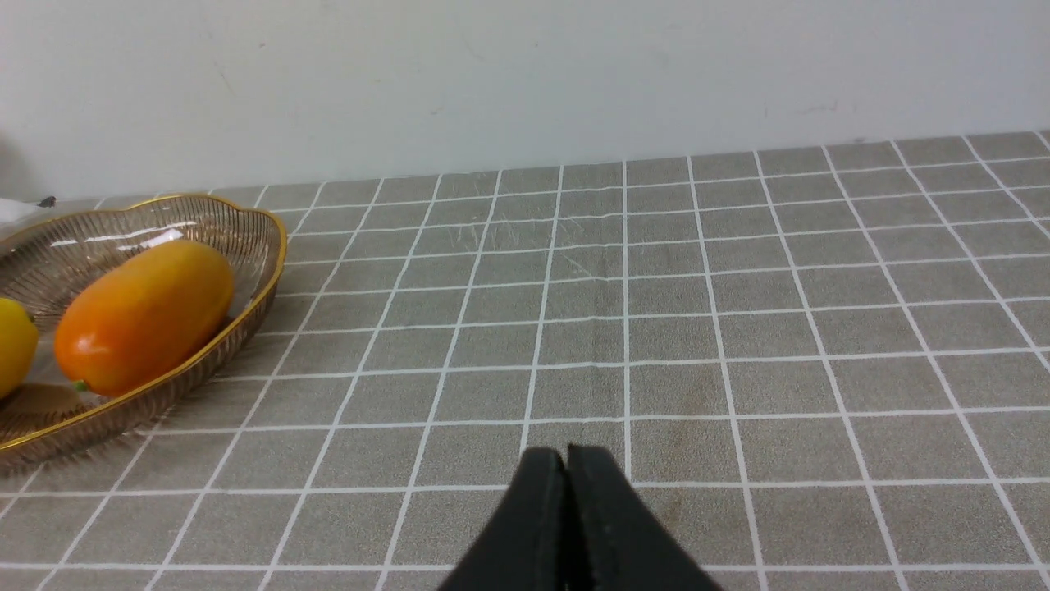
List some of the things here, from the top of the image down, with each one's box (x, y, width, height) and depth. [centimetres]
- orange papaya: [54, 240, 181, 157], 37.8 cm
- yellow fruit: [0, 298, 39, 101], 39.1 cm

